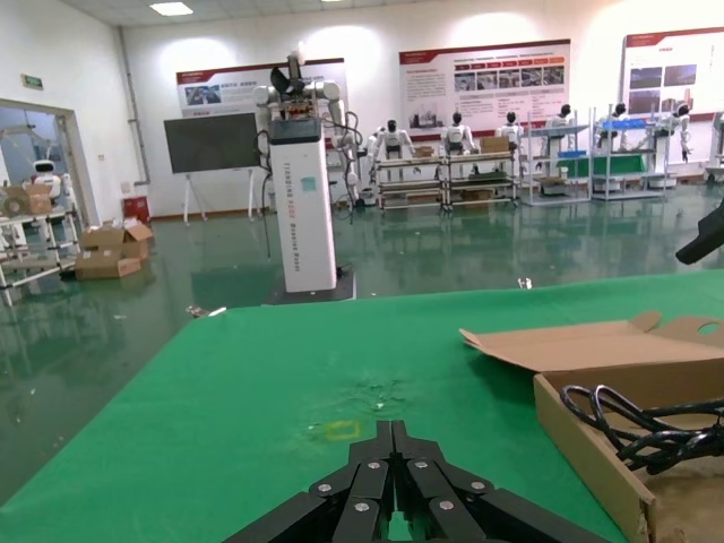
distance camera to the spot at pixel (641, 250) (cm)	371.5
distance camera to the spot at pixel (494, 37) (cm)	613.4
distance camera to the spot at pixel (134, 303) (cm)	354.0
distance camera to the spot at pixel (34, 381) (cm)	248.6
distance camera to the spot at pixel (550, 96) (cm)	630.3
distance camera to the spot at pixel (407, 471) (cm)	14.0
